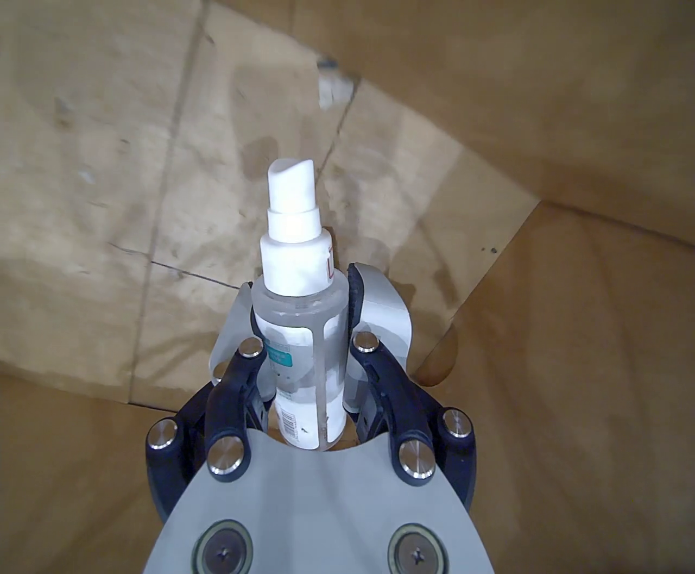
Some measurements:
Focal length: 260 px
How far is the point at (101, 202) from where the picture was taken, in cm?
The point at (101, 202) sits 12.0 cm from the camera.

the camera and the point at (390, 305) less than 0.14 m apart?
yes

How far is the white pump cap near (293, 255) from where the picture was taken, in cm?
In this image, the depth of the white pump cap near (293, 255) is roughly 9.0 cm.

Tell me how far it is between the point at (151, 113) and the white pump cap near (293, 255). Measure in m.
The distance of the point at (151, 113) from the white pump cap near (293, 255) is about 0.089 m.

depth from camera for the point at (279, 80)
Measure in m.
The point at (279, 80) appears at a camera distance of 0.108 m.

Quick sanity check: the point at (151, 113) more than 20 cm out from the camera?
no

